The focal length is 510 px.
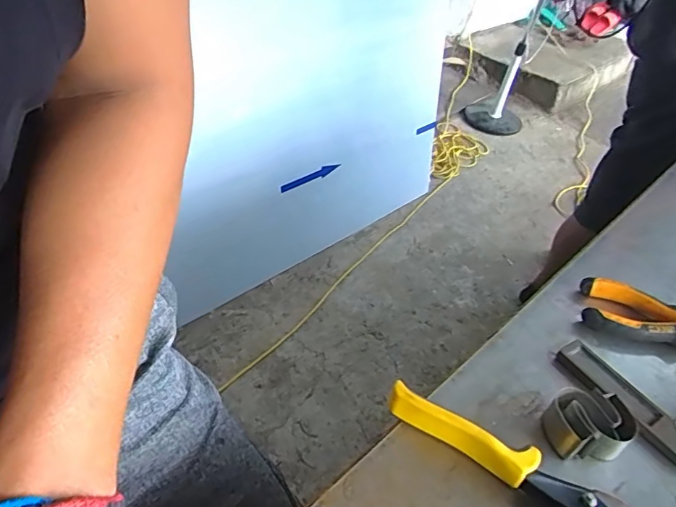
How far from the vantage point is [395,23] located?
1.607 meters

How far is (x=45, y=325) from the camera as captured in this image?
24.3cm

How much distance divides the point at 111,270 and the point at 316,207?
1.811m

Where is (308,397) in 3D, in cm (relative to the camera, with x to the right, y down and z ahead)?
(-7.0, 33.9, 122.2)

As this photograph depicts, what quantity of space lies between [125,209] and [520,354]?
336 millimetres

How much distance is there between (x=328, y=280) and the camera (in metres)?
1.523

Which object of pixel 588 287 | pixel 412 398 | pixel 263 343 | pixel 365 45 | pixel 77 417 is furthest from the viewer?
pixel 365 45

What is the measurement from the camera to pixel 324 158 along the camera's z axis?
1.991 metres

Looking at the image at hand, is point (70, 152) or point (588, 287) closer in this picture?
point (70, 152)

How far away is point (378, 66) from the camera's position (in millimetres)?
1671

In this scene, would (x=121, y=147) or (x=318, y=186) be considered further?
(x=318, y=186)

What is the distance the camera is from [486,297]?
60.56 inches

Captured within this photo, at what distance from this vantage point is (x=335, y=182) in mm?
2047

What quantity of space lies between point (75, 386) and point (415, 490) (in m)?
0.220

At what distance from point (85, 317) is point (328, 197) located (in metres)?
1.826

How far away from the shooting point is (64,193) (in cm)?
26.1

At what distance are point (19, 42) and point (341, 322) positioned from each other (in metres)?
1.267

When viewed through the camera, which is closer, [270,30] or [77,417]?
[77,417]

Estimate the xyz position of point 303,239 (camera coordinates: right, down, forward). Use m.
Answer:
(-0.138, -0.059, 2.026)

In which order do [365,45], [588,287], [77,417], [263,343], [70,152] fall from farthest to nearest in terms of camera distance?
[365,45]
[263,343]
[588,287]
[70,152]
[77,417]

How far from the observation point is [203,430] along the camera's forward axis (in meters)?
0.405

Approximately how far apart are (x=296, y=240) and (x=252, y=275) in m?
0.221

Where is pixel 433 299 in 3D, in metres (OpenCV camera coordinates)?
(0.287, 0.134, 1.532)
